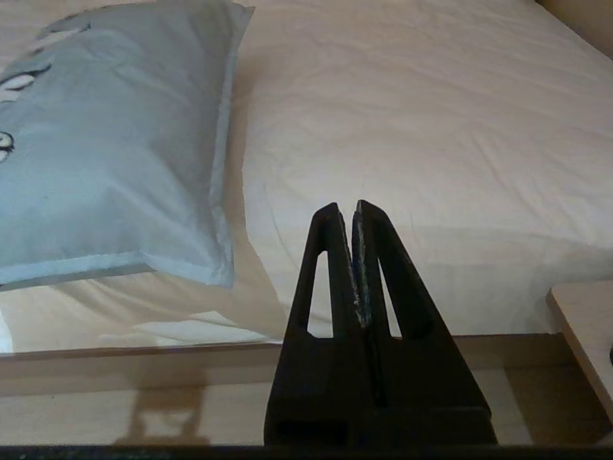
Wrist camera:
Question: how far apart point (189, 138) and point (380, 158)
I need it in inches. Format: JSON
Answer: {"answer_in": 10.4}

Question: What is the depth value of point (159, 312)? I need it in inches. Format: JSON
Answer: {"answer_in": 23.7}

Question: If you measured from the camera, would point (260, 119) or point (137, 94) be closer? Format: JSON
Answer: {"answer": "point (137, 94)"}

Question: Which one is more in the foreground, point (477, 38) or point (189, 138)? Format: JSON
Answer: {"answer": "point (189, 138)"}

